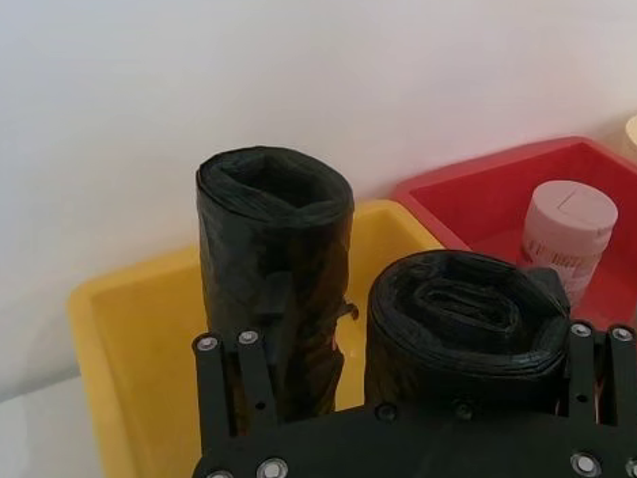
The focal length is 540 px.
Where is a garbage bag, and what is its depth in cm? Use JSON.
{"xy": [467, 300], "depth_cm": 14.8}
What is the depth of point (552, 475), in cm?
10.5
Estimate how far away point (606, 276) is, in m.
0.404
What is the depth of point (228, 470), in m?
0.112
